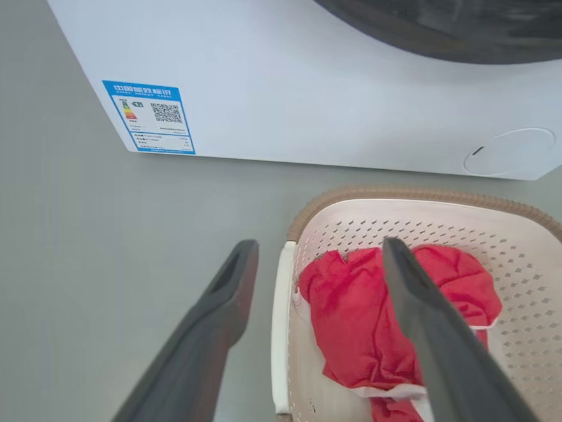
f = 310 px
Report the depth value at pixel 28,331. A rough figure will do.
14 in
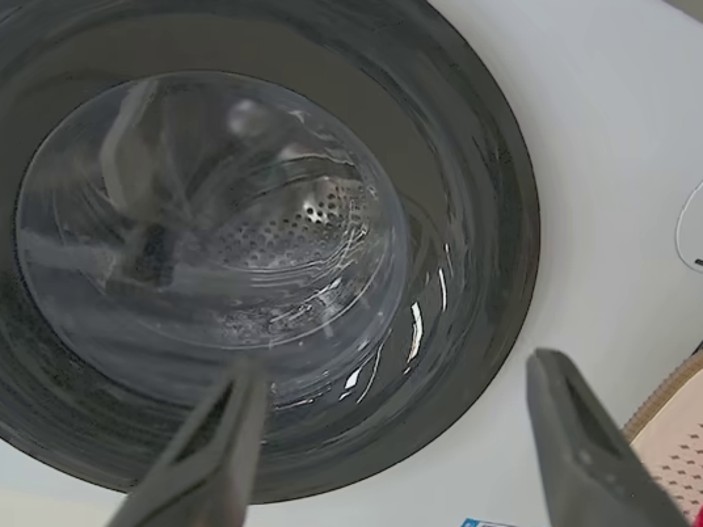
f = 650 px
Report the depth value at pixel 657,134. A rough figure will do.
18 in
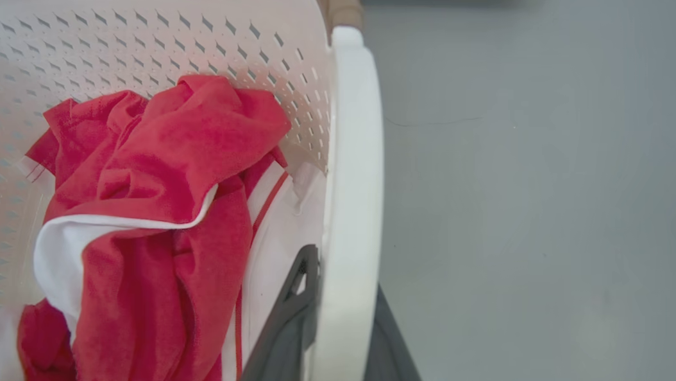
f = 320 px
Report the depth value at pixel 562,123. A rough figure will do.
10 in
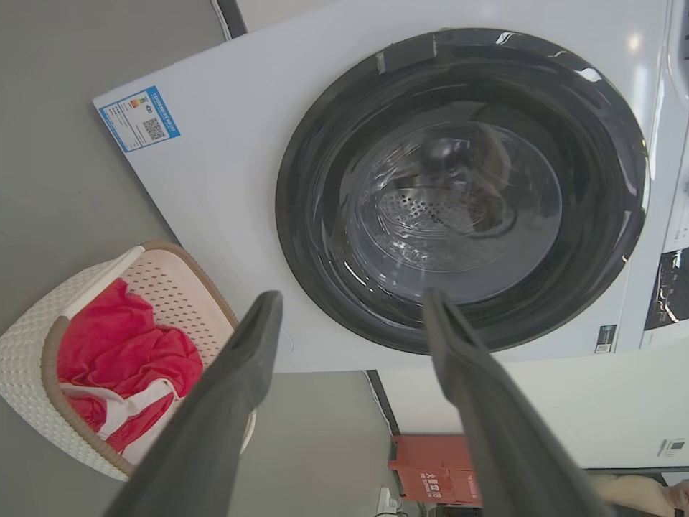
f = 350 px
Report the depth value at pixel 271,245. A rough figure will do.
23 in
